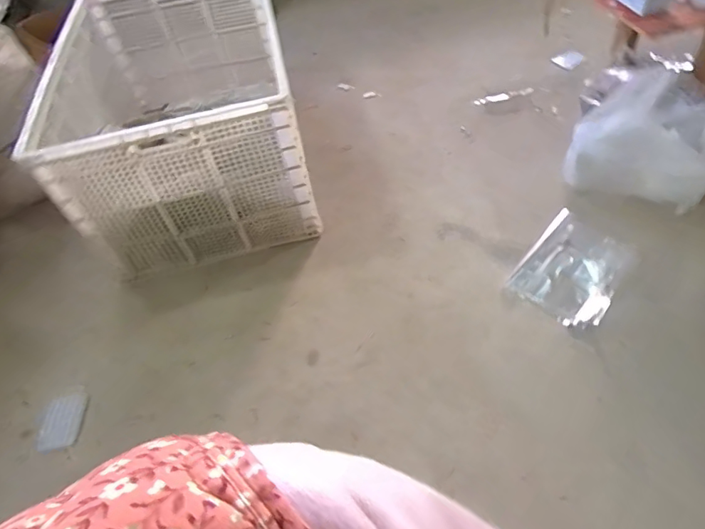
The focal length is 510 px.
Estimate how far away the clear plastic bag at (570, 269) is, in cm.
145.2
